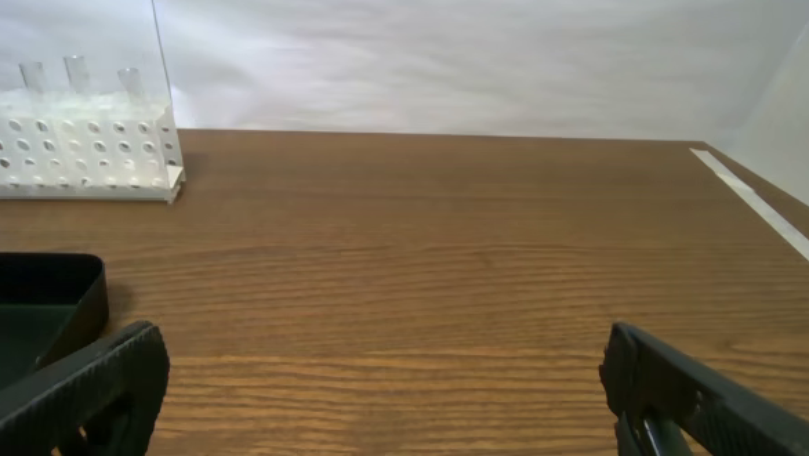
Q: Identify whether the black tray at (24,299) is left or right of the gripper in the image.
(A) left (B) right
A: (A) left
Q: Would the black tray remain out ahead of the end effector after it moves 19 cm forward?
(A) No (B) Yes
A: (A) No
